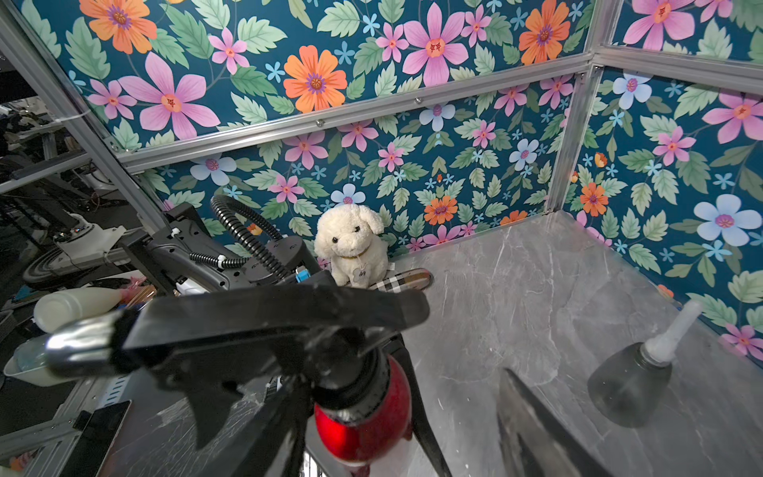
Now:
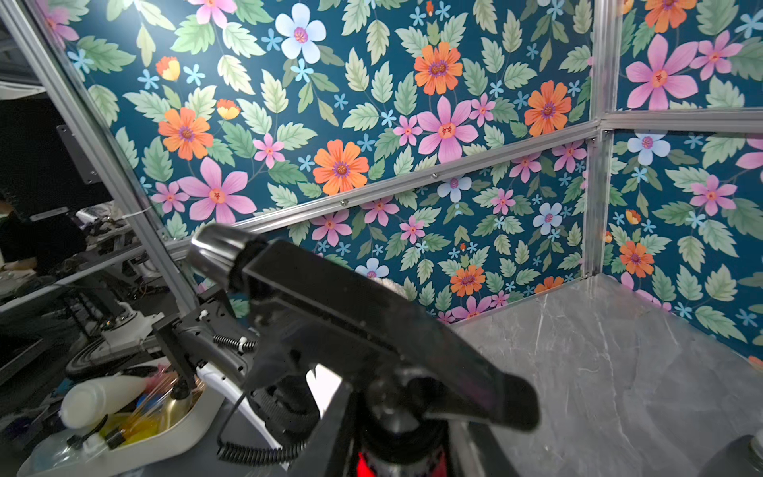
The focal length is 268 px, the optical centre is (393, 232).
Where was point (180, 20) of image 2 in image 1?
out of view
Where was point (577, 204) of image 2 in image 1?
[553, 142]
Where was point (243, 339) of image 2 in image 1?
[222, 257]
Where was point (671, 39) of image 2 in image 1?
out of view
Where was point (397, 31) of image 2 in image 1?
out of view
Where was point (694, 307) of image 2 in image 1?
[629, 244]
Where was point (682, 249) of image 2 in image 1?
[634, 194]
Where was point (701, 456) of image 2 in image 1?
[603, 356]
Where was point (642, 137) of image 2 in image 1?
[628, 78]
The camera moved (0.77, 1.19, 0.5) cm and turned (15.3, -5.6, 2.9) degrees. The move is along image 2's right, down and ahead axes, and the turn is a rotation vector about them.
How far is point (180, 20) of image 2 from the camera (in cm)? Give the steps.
Same point in image 1: out of view, so can't triangulate
Estimated depth ~ 44.5 cm
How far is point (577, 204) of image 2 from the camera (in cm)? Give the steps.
Same point in image 1: (553, 142)
Lens distortion: small
Without the rotation = (553, 142) rotated by (-15.3, 5.6, -2.9) degrees = (577, 205)
Parallax in y = 205 - 204 = 1 px, too small to triangulate
Estimated depth ~ 72.9 cm
